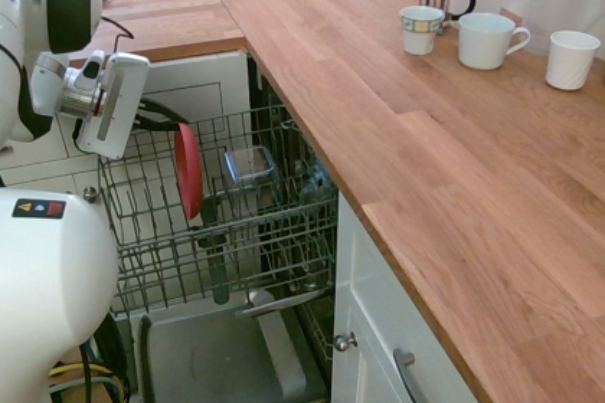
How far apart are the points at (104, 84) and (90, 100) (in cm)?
3.8
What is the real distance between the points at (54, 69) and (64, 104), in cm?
10.3
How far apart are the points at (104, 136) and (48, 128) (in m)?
0.153
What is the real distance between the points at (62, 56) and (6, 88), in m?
0.171
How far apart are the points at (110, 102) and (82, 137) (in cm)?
8.3
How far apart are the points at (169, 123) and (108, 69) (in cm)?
15.0
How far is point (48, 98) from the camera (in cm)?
88.9
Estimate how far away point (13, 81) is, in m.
0.758
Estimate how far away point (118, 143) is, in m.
1.057
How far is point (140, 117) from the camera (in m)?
1.059
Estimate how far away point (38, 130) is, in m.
0.876
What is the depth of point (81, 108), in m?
0.995
